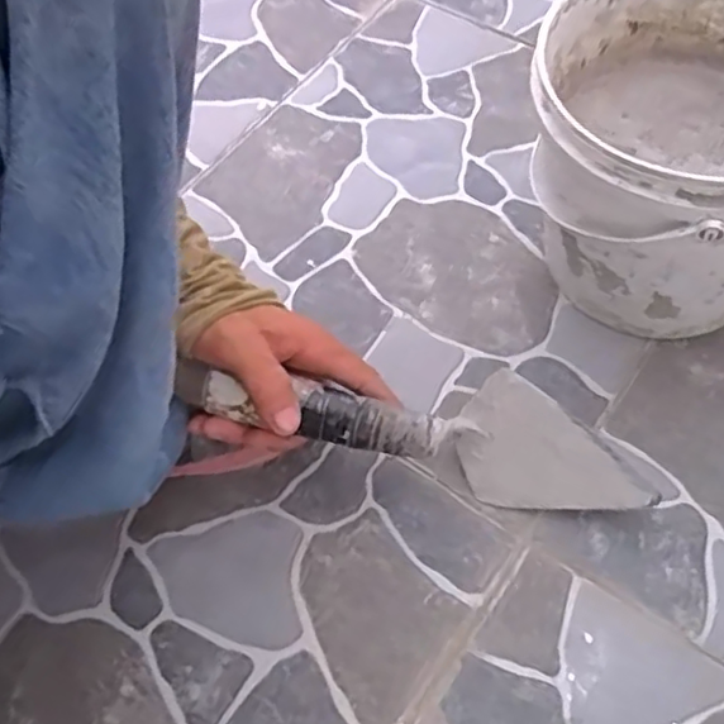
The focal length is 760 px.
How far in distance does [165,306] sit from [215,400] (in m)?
0.157

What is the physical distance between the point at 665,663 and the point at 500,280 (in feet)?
0.963

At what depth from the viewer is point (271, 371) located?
44.3 cm

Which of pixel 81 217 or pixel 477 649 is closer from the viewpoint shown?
pixel 81 217

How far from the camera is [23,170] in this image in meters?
0.230

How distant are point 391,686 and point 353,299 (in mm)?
280

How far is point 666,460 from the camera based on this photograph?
0.497 metres

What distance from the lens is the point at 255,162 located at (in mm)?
685

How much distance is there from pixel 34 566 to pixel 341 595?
20.6 centimetres

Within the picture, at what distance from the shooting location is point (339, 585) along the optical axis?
1.616ft

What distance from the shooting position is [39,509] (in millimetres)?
437

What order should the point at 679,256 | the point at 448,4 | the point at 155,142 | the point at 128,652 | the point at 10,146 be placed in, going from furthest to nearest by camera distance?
1. the point at 448,4
2. the point at 128,652
3. the point at 679,256
4. the point at 155,142
5. the point at 10,146

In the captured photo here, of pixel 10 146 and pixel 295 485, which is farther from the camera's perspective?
pixel 295 485

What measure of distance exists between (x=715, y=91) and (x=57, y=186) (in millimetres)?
465

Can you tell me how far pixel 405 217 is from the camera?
2.079ft

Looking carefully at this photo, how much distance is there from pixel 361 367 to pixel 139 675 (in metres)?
0.230

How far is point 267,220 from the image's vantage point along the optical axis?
649 millimetres

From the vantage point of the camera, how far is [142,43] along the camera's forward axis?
22.8cm

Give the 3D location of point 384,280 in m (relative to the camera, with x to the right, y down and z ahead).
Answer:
(0.019, -0.065, 0.603)

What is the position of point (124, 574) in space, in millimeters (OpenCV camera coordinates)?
(-152, 137, 520)

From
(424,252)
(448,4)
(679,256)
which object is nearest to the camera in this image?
(679,256)

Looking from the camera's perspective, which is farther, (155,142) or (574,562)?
(574,562)

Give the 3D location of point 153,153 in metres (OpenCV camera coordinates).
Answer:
(-0.070, -0.071, 0.265)
